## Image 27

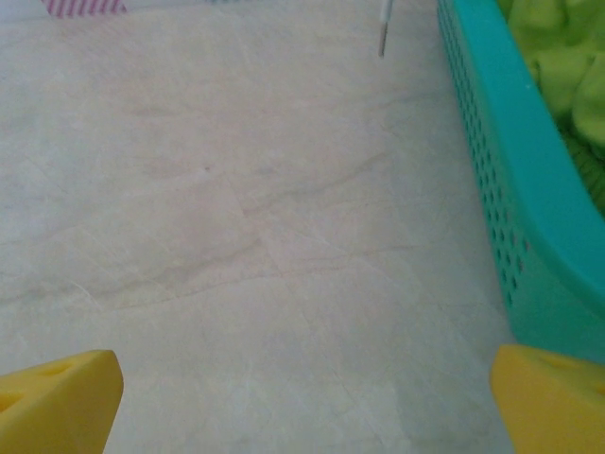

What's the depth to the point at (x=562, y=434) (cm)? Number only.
6.9
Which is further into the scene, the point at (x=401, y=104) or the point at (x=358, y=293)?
point at (x=401, y=104)
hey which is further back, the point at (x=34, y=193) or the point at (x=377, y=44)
point at (x=377, y=44)
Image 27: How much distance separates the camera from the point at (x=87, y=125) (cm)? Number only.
28.0
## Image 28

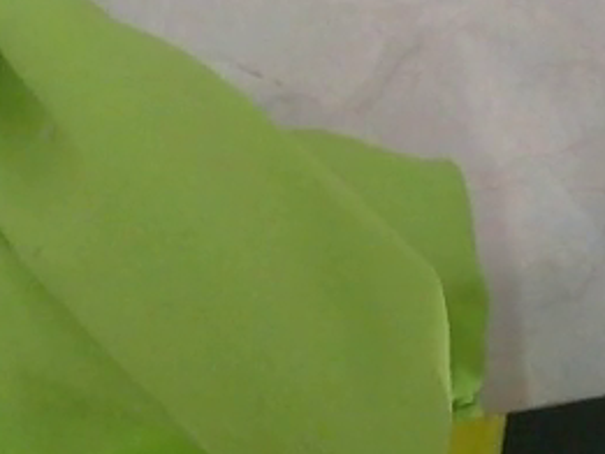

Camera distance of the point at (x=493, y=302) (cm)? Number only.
33.7
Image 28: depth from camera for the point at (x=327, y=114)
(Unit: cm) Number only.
33.8
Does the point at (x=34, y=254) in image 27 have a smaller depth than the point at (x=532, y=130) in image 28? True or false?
true
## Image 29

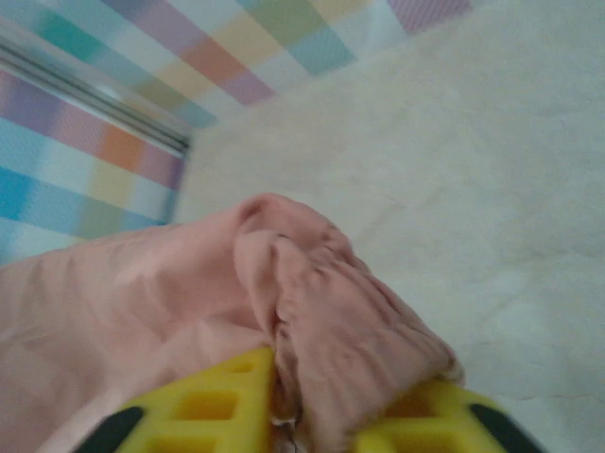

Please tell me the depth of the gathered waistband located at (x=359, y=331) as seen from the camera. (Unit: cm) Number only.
7.2
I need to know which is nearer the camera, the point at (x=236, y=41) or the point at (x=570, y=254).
point at (x=570, y=254)
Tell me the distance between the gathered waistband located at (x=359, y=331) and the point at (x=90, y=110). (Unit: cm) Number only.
88.6
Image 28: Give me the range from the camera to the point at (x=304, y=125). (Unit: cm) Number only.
33.4
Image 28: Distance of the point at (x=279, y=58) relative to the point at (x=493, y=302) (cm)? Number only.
12.1
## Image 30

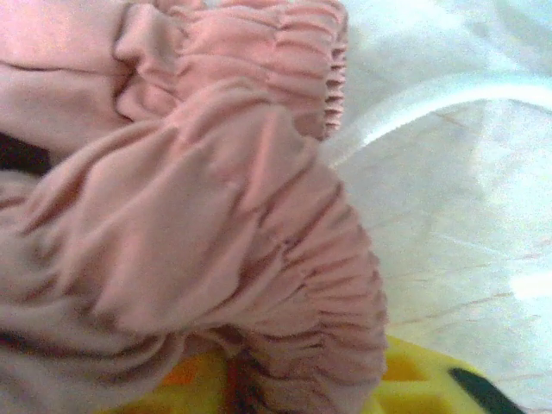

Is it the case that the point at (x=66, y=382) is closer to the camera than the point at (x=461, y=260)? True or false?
true
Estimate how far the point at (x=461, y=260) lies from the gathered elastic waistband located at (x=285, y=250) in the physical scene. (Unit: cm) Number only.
4.8
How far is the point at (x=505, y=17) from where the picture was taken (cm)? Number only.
6.3
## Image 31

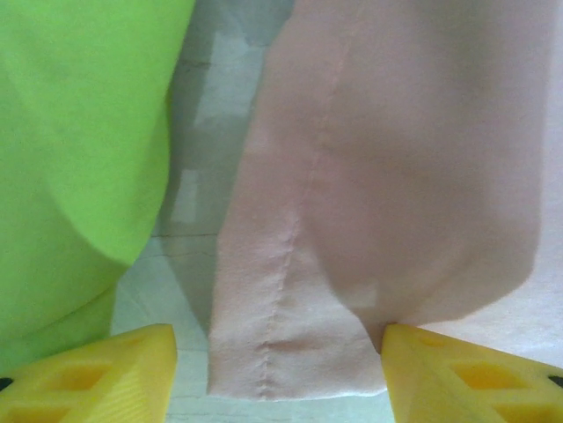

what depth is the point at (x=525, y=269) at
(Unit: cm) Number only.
10.7
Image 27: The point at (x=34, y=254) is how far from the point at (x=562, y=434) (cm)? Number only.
24.7
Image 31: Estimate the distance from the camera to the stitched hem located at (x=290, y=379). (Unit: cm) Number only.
11.0
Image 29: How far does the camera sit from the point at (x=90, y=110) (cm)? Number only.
78.3
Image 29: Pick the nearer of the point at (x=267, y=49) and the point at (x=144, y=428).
point at (x=144, y=428)
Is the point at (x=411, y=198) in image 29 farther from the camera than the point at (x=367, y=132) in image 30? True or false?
true
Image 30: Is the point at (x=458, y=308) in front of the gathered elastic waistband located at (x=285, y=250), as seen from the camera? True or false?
false
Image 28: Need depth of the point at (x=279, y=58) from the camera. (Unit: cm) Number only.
33.9
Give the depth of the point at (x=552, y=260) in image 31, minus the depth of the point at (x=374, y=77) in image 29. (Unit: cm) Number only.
-44.7
